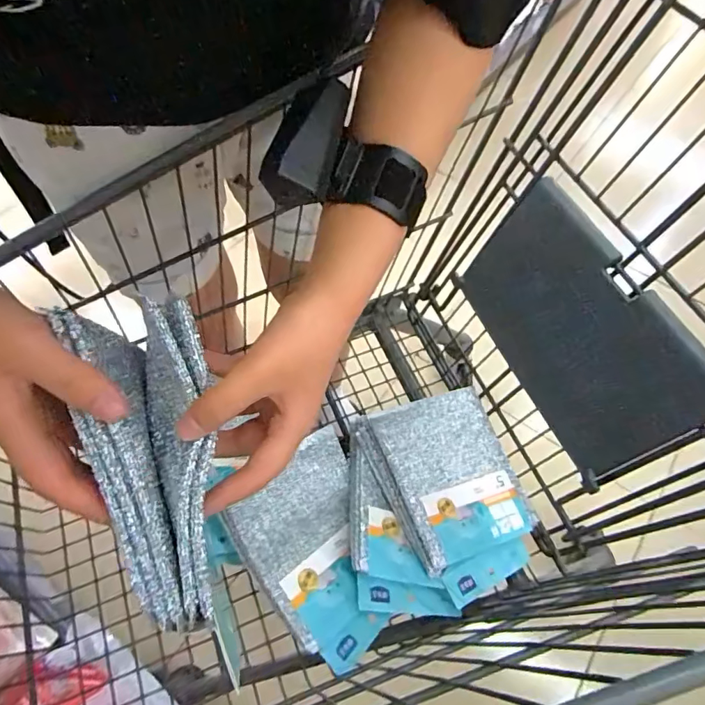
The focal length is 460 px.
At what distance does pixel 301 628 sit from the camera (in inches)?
17.07

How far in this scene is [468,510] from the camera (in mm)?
506

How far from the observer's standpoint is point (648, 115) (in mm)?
379

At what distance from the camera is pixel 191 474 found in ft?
0.760

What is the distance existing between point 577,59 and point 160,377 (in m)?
0.449

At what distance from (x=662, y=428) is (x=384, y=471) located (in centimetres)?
26.4

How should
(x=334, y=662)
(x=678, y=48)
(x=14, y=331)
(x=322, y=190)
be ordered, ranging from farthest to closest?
(x=334, y=662) > (x=678, y=48) > (x=322, y=190) > (x=14, y=331)

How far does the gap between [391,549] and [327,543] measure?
0.067 m

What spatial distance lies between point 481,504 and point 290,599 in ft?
0.735

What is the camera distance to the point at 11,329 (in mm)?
212

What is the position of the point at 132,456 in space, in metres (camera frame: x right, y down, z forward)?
(-0.107, 0.051, 0.226)

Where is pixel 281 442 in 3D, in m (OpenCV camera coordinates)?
(-0.039, 0.050, 0.259)

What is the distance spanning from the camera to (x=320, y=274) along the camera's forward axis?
0.849 ft

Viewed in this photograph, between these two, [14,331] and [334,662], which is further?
[334,662]

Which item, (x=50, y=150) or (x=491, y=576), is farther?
(x=491, y=576)

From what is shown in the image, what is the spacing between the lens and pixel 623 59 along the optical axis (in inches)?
15.14

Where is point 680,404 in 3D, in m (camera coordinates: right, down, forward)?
(0.272, 0.043, 0.386)

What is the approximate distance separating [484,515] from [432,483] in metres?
0.066

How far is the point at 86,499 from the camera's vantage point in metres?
0.231

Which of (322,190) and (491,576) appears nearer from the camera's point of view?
(322,190)

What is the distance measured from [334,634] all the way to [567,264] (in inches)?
16.84

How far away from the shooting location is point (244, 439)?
11.19 inches

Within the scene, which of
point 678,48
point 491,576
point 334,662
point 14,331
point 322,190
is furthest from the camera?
point 491,576
